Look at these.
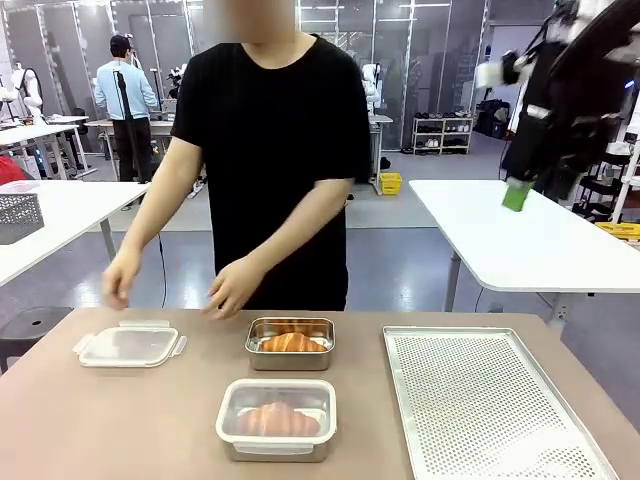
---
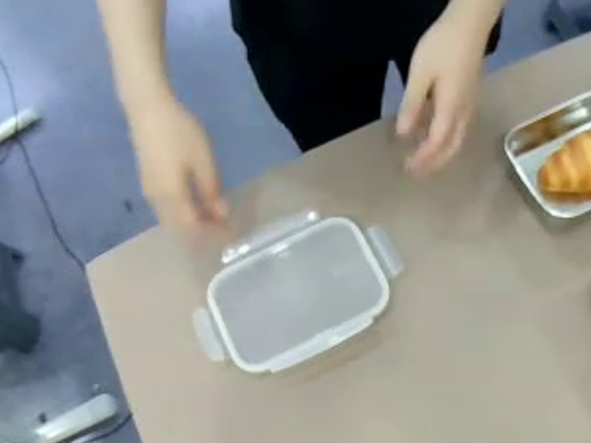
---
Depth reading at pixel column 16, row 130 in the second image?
~215 centimeters

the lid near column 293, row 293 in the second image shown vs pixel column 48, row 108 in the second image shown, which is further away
Pixel column 48, row 108 in the second image shown

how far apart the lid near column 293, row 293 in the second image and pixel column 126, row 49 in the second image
~31 centimeters

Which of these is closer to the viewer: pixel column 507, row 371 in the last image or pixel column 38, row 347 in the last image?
Pixel column 507, row 371 in the last image

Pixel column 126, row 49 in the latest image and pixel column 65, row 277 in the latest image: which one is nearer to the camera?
Pixel column 126, row 49 in the latest image

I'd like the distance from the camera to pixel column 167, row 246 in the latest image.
~84 centimeters

